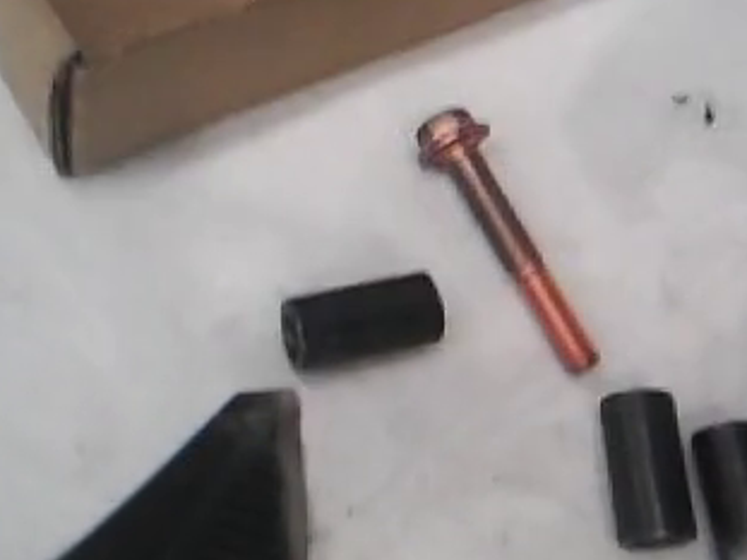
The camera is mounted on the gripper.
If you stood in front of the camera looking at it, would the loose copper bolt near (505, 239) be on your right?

no

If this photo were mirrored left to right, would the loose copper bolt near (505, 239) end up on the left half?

yes

